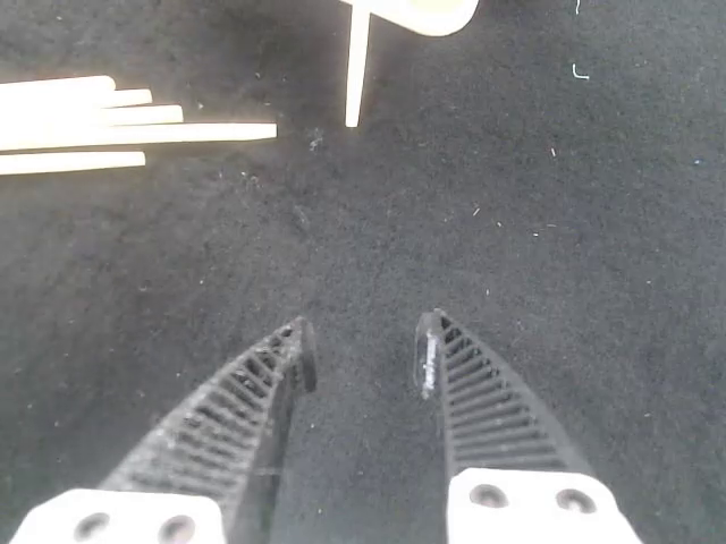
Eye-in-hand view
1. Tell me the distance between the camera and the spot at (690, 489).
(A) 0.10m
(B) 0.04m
(A)
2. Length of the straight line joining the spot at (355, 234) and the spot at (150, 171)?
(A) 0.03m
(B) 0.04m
(B)
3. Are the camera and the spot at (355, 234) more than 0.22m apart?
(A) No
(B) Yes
(A)
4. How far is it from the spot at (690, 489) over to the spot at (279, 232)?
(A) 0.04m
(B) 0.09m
(B)
